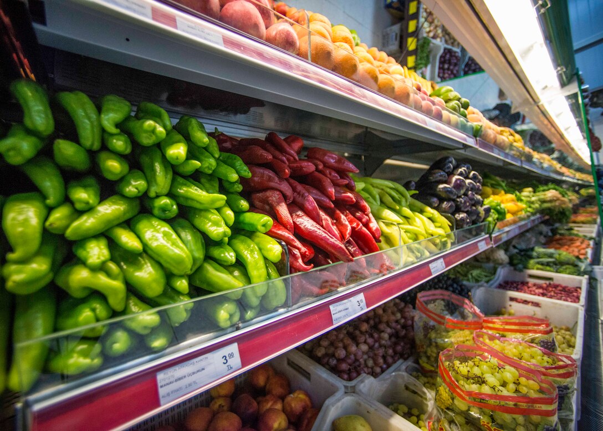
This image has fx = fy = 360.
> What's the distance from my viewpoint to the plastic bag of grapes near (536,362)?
Approximately 74.2 centimeters.
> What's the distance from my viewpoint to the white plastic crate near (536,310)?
Approximately 126.4 centimeters.
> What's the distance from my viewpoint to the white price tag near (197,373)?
Approximately 40.1 centimeters.
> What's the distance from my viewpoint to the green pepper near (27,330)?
Approximately 34.9 centimeters.
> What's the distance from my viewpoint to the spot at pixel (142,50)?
Approximately 42.2 centimeters.
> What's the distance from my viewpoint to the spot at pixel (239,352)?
Approximately 42.9 centimeters.
